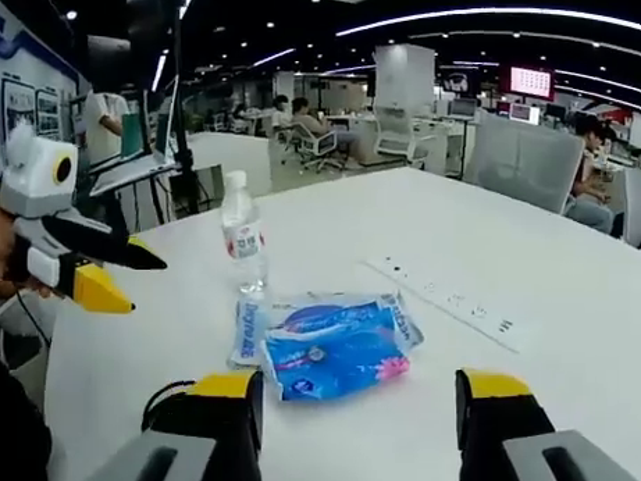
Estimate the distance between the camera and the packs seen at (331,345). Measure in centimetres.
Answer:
28.3 cm
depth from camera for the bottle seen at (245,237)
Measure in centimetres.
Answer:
39.4 cm
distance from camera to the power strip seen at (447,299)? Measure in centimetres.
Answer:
40.1 cm
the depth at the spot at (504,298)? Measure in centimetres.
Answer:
38.7 cm
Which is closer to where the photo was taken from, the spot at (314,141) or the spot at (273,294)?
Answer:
the spot at (273,294)
